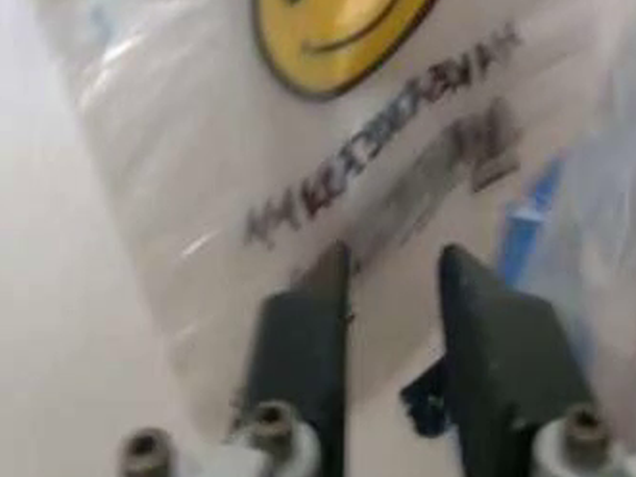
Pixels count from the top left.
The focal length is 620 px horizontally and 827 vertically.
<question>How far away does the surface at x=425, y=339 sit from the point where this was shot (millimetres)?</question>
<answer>Roughly 430 millimetres from the viewpoint.</answer>
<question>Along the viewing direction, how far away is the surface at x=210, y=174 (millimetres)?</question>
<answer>Its depth is about 333 millimetres.</answer>
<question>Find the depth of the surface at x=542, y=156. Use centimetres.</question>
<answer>Approximately 44 centimetres.</answer>
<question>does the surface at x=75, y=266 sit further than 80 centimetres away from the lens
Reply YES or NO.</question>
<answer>NO.</answer>
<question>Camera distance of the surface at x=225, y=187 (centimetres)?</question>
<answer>Somewhere near 34 centimetres.</answer>
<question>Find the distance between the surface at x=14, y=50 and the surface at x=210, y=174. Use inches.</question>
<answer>4 inches</answer>
